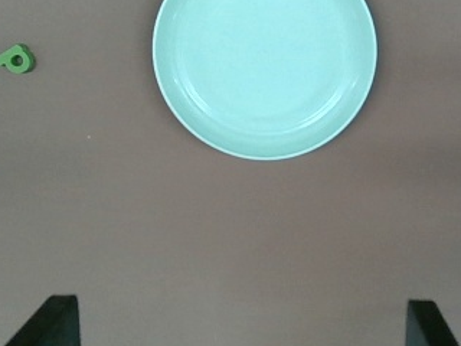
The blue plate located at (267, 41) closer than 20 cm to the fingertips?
no
